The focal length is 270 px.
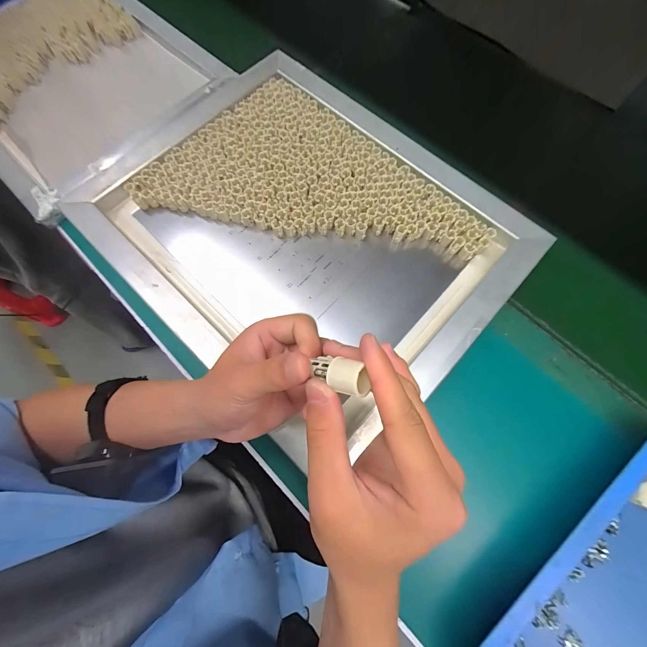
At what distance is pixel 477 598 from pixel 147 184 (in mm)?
637

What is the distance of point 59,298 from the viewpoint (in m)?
0.724

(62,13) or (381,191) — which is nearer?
(381,191)

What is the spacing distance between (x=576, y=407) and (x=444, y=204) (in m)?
0.289

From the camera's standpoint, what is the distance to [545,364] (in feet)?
1.085

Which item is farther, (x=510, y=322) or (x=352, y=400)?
(x=510, y=322)

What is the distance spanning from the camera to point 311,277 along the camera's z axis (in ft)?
1.195

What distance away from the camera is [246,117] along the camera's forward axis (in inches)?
16.65

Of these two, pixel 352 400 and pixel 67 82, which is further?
pixel 67 82

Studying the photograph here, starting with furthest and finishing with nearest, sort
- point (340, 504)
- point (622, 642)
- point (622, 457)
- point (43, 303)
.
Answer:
point (43, 303) → point (622, 642) → point (622, 457) → point (340, 504)

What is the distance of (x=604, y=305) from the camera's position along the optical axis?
1.419 ft

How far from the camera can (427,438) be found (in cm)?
12.8

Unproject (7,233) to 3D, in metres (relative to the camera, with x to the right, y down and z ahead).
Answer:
(-0.631, -0.180, 0.545)

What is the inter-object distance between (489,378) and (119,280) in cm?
47.8

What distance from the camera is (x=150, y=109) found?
1.583 ft

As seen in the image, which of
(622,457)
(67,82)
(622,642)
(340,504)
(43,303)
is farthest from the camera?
(43,303)

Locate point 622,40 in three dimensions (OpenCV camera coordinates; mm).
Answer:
(747, -706, 682)

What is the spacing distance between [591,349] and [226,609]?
59.1 centimetres

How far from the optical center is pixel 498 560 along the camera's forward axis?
0.950ft

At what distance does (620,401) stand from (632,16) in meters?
0.952

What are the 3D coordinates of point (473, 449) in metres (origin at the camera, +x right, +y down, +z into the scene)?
(0.181, 0.152, 0.330)

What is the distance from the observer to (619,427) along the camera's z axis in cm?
29.8

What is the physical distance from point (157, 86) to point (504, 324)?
71.3cm
